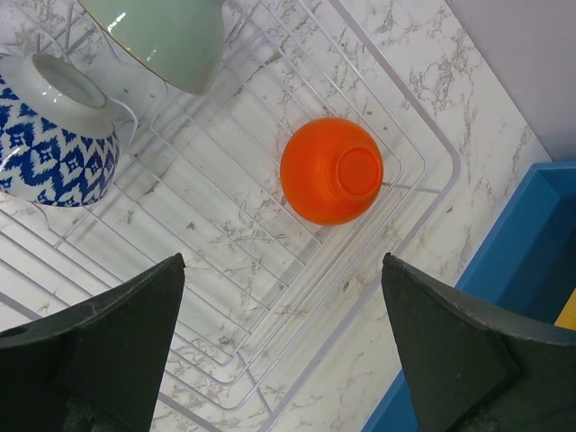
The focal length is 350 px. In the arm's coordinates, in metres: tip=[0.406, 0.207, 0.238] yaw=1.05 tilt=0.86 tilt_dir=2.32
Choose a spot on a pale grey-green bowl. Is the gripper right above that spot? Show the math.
Pale grey-green bowl: pixel (175, 36)
Going straight down, the gripper lands at: (211, 226)
Error right in the picture ≈ -0.038 m
Error up in the picture ≈ 0.132 m
Picture right, in the arm's axes = (cos(yaw), sin(yaw)) = (cos(1.05), sin(1.05)) = (0.498, 0.867)
Picture up, in the arm's axes = (-sin(yaw), cos(yaw)) = (-0.867, 0.498)
Move = error right * picture right + error up * picture up = -0.038 * (0.498, 0.867) + 0.132 * (-0.867, 0.498) = (-0.133, 0.033) m
Goal = tip + move = (0.406, 0.207) + (-0.133, 0.033) = (0.273, 0.240) m
Length of the move = sqrt((-0.133)^2 + 0.033^2) = 0.137 m
Lined up (within 0.02 m)? 0.137 >= 0.02, so no
